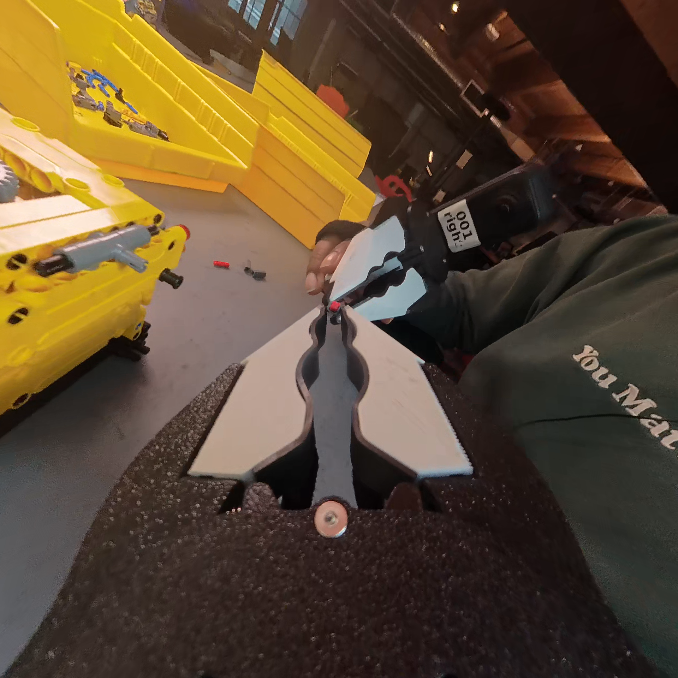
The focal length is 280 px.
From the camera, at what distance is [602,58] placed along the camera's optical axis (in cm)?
283.5

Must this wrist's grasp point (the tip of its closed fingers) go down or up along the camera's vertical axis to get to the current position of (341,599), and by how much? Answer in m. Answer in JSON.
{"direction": "down", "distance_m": 0.054}

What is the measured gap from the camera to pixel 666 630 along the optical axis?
148 mm

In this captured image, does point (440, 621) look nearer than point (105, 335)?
Yes

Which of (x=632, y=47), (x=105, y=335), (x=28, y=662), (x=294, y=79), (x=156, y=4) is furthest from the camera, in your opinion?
(x=632, y=47)

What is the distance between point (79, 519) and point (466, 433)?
15.9 cm

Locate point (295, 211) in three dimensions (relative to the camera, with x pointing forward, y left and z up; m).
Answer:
(0.434, 0.066, 0.195)

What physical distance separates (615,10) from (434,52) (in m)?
2.622

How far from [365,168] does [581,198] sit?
5694 mm

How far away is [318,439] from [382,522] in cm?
17.4

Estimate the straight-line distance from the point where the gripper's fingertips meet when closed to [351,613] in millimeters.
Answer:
124

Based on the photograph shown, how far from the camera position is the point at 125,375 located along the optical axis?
169 mm

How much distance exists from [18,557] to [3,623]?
0.062 ft

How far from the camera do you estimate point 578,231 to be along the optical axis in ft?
1.146

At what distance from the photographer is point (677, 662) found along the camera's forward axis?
143 millimetres

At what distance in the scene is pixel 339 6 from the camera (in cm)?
391.7

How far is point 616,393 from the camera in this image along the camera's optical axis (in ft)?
0.716

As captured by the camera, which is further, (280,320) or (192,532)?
(280,320)

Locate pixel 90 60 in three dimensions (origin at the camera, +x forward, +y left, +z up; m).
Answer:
(0.407, 0.355, 0.398)

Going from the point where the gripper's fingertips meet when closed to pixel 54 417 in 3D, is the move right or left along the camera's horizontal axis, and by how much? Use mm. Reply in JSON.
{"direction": "left", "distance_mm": 138}

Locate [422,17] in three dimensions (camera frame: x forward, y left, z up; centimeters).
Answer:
(436.3, -127.6, 492.6)

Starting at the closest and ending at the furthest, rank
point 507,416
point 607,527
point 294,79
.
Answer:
point 607,527, point 507,416, point 294,79

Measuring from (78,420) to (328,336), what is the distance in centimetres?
22.3

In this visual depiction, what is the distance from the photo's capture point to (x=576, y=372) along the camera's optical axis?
0.246 meters

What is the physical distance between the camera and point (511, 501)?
5.9 centimetres

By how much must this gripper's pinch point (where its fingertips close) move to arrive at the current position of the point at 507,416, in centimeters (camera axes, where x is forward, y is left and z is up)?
(11.9, -16.1, -8.8)

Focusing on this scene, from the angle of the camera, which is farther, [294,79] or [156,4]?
[294,79]
